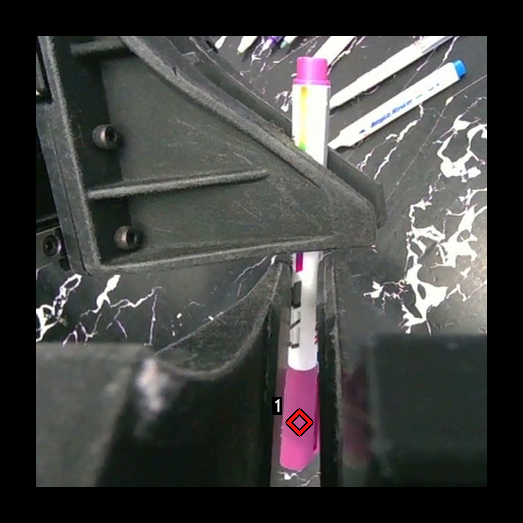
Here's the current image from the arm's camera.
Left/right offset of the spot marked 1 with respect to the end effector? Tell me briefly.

Just about 0.004 metres left.

